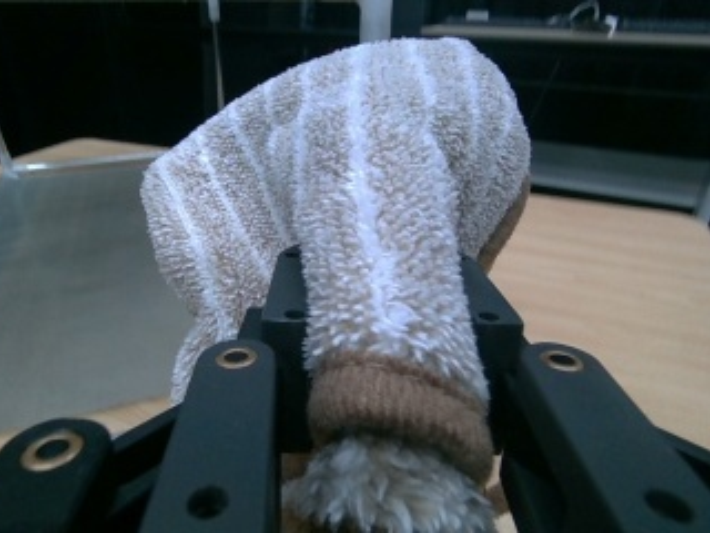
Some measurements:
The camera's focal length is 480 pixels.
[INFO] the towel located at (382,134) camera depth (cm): 9.7
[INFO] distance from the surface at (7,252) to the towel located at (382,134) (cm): 42.1
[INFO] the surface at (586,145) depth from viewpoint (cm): 172.0
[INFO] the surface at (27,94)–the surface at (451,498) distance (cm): 161.8
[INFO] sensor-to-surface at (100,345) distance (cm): 29.1
